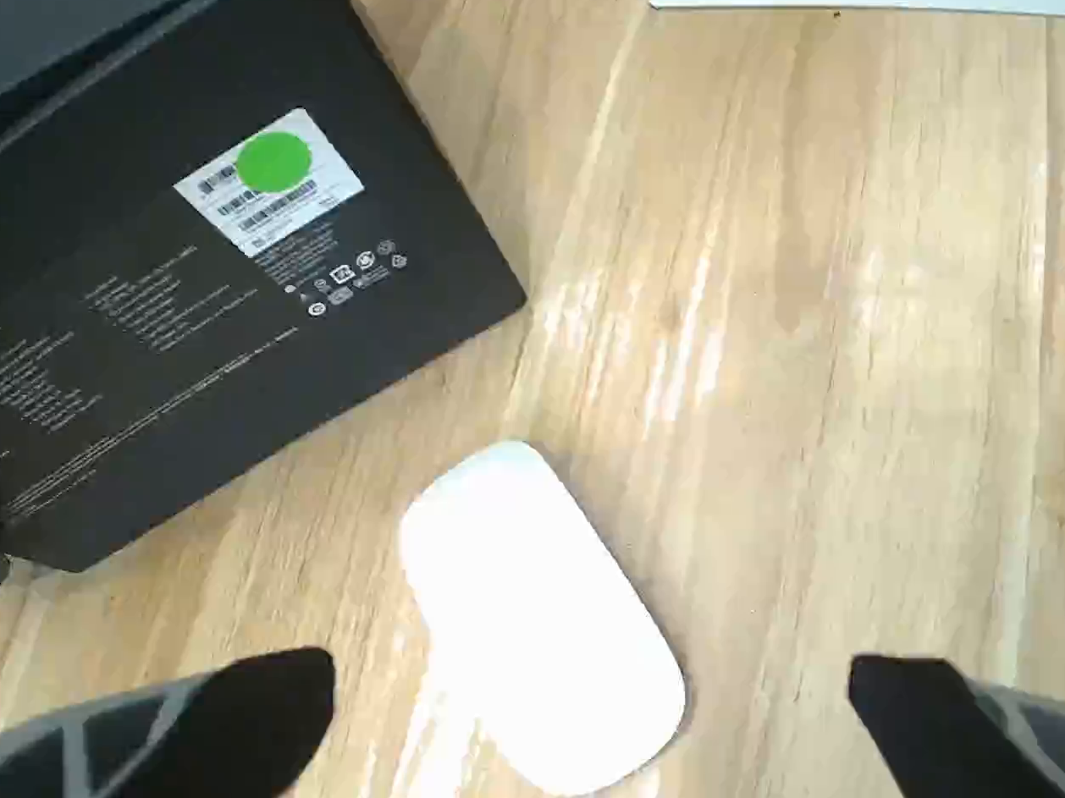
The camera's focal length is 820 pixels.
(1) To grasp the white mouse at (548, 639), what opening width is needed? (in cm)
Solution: 6.7 cm
